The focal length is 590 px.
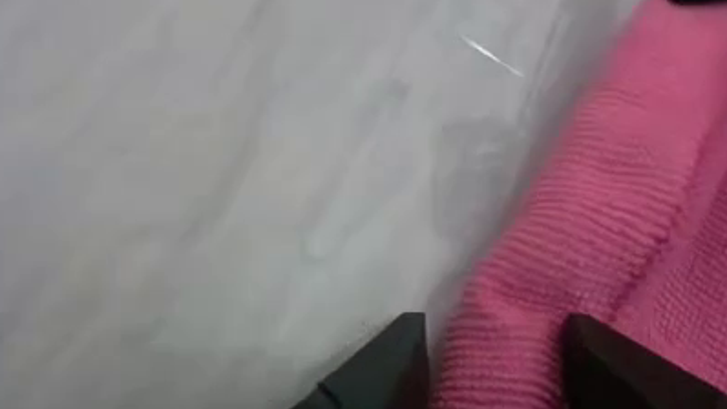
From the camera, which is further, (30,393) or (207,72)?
(207,72)

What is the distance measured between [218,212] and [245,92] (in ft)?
0.074

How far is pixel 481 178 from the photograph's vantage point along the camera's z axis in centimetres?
11.6

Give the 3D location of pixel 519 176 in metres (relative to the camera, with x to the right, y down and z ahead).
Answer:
(0.032, -0.006, 0.119)

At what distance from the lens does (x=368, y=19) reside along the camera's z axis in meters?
0.120

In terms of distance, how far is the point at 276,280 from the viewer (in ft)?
0.330

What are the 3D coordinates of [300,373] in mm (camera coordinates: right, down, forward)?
(-10, 27, 97)

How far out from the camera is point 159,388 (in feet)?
0.301

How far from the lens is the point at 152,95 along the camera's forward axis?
0.343 feet

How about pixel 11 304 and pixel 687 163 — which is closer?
pixel 11 304

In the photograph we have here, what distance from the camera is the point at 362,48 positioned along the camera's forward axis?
0.118 metres

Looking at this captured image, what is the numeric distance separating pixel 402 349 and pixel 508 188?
0.046 meters

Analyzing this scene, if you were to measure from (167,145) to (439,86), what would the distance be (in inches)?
2.05

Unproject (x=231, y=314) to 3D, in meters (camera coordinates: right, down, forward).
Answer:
(-0.021, 0.018, 0.097)

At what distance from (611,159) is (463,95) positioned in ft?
0.106

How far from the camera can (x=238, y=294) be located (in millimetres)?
98

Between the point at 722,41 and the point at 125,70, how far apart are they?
0.121 meters

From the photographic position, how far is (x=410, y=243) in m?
0.108

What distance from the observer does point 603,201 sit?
0.109 meters

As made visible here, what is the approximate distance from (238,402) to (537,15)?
10.2 cm
